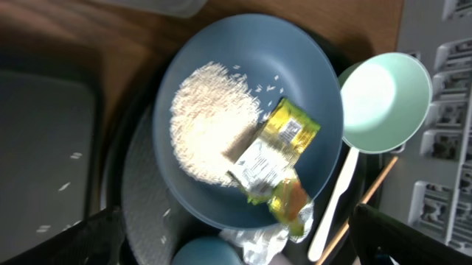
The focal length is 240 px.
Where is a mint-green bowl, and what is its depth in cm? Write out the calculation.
Location: (386, 83)
Edge pixels: (383, 54), (390, 149)
Span in pixels = √((390 - 383)² + (149 - 54)²) = 95 px
True span ≈ 11.8 cm
Distance from the camera = focal length × true span / span in pixels = 240 × 11.8 / 95 = 29.8 cm
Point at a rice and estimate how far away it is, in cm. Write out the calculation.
Location: (215, 110)
Edge pixels: (190, 175), (229, 76)
Span in pixels = √((229 - 190)² + (175 - 76)²) = 106 px
True span ≈ 11.0 cm
Distance from the camera = focal length × true span / span in pixels = 240 × 11.0 / 106 = 24.9 cm
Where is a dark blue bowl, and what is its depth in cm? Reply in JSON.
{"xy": [254, 41], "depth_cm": 24.3}
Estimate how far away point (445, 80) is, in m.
0.31
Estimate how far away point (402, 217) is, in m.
0.33
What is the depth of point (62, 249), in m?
0.06
